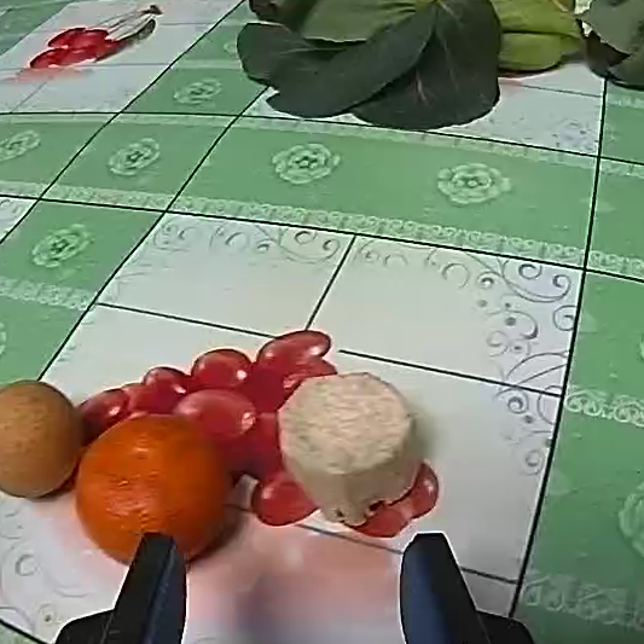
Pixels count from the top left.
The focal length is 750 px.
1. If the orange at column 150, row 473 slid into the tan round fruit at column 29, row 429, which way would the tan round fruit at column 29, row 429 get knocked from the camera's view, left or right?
Left
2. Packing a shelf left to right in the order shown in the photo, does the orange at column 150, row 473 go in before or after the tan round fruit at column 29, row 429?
After
